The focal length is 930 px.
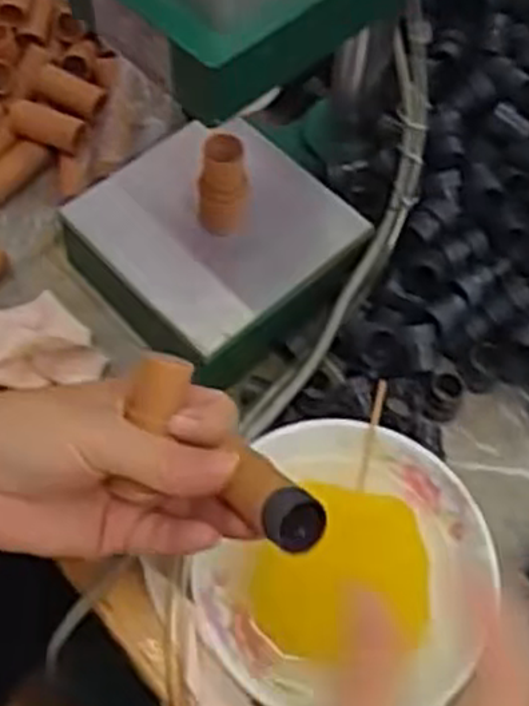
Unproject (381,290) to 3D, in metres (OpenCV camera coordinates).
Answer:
(0.062, -0.034, 0.497)

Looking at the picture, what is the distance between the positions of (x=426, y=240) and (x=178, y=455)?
0.206m

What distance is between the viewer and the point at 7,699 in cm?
62.7

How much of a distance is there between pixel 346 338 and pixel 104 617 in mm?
184

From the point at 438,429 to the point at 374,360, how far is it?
5.1cm

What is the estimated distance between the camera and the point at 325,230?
1.596 ft

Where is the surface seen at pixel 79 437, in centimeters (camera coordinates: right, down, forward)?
(-7.0, 3.1, 35.5)

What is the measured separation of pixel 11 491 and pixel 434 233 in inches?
10.25

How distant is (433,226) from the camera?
0.496 metres

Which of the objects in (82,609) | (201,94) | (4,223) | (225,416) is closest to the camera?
(201,94)

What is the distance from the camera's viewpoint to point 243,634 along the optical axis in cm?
43.3

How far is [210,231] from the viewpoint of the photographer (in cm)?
49.2

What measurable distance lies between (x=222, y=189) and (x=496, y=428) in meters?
0.191

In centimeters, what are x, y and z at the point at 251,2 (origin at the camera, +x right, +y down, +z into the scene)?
(-0.4, -12.2, 31.1)

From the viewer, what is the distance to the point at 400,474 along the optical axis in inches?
18.35

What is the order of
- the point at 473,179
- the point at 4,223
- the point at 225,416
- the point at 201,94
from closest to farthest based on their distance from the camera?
the point at 201,94, the point at 225,416, the point at 473,179, the point at 4,223

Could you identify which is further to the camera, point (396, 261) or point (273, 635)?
point (396, 261)

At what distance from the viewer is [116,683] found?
2.052ft

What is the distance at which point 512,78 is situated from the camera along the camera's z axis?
1.645ft

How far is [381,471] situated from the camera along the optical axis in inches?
18.42

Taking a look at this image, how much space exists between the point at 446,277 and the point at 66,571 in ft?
0.800

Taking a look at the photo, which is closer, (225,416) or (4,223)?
(225,416)
